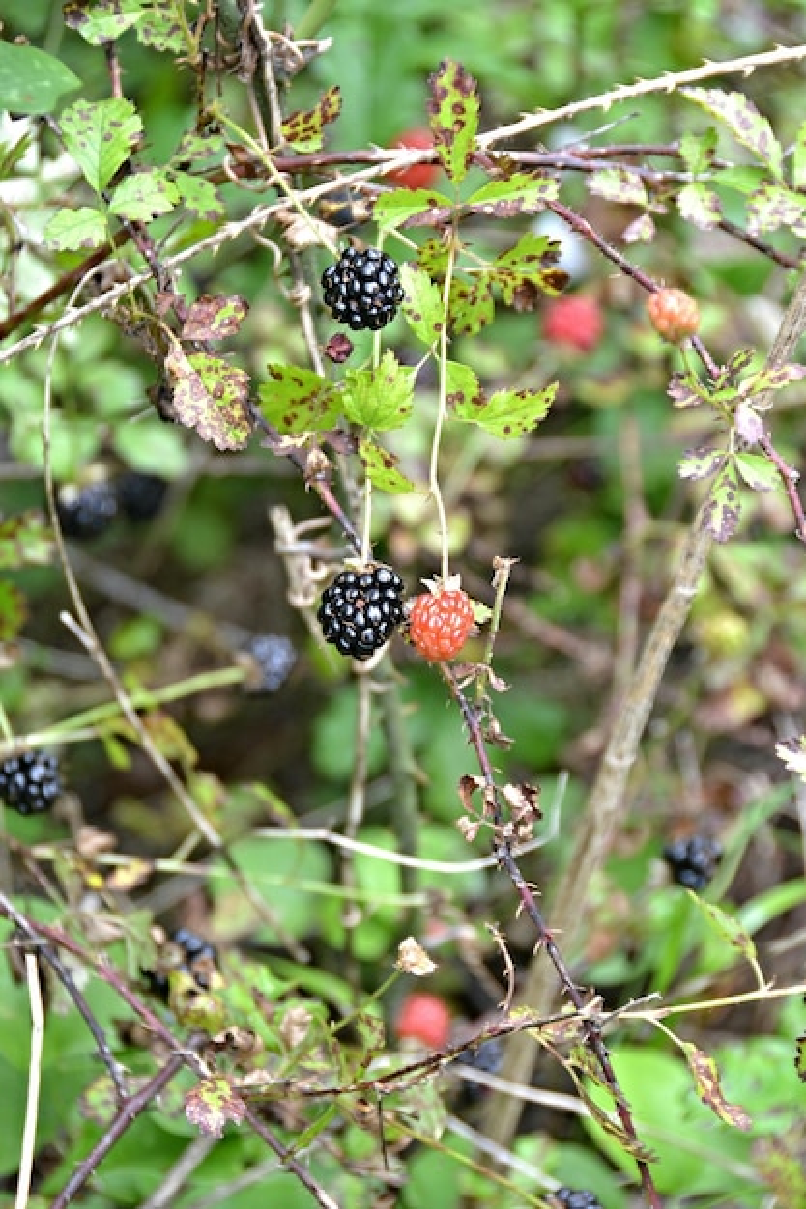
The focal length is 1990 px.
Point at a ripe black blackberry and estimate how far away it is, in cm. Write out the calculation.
Position in the image: (362, 611)
Opposite edges: (337, 649), (391, 568)
Span in the image = sqrt((391 - 337)^2 + (649 - 568)^2) = 97 px
Physical span ≈ 1.9 cm
Depth = focal length * physical span / span in the image = 1990 * 1.9 / 97 = 39.0 cm
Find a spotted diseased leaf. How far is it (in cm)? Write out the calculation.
Position in the image: (453, 118)
Opposite edges: (451, 60), (457, 184)
Span in the image = sqrt((457 - 451)^2 + (184 - 60)^2) = 124 px
Physical span ≈ 2.4 cm
Depth = focal length * physical span / span in the image = 1990 * 2.4 / 124 = 38.5 cm
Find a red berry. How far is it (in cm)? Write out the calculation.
Position in the image: (441, 622)
Opposite edges: (428, 657), (457, 588)
Span in the image = sqrt((457 - 428)^2 + (657 - 588)^2) = 75 px
Physical span ≈ 1.5 cm
Depth = focal length * physical span / span in the image = 1990 * 1.5 / 75 = 39.8 cm
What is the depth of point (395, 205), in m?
0.397
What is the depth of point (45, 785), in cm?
49.2
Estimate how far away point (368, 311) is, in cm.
38.7
